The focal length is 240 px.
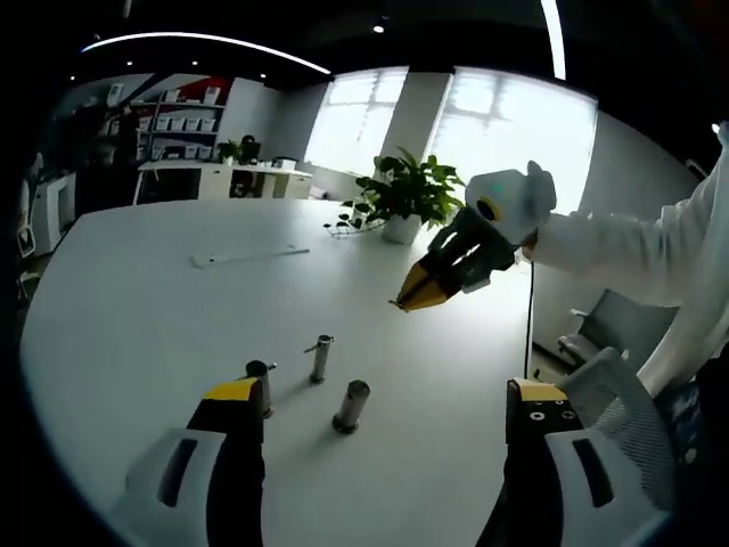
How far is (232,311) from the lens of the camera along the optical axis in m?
0.305

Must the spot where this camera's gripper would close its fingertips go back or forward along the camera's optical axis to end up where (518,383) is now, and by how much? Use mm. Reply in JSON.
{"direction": "back", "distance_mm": 20}

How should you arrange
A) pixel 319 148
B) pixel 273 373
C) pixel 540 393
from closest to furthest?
pixel 540 393 → pixel 273 373 → pixel 319 148

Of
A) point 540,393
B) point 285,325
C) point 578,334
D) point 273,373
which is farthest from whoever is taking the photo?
point 578,334

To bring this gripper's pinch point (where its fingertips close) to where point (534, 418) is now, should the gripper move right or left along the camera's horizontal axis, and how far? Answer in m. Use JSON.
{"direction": "right", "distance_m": 0.056}

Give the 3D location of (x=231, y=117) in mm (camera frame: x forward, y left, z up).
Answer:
(3560, 3157, 3417)

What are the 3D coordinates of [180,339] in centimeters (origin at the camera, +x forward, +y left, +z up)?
(22.0, 25.1, -7.6)

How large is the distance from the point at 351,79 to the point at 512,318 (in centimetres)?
443.3

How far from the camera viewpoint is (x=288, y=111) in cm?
411.4

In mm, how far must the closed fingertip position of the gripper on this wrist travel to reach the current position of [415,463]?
149

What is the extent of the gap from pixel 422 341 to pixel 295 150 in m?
4.837

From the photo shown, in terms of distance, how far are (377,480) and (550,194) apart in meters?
0.296

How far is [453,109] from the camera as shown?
221.0 cm

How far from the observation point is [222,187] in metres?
2.266

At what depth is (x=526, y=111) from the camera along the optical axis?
5.647ft

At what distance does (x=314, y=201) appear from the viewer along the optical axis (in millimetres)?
1245

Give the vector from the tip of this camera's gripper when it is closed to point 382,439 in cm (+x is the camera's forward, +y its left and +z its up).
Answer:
(9.2, 0.1, -10.6)

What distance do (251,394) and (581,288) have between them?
100.32 inches

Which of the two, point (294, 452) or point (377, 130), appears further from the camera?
point (377, 130)

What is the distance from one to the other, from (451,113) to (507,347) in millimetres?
2787

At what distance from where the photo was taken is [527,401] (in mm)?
79

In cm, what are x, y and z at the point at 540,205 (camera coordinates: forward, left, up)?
(16.9, -13.9, 6.3)

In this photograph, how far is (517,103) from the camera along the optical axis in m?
1.751

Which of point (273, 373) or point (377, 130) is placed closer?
point (273, 373)

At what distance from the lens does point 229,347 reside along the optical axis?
248 mm

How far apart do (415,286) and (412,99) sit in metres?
3.155
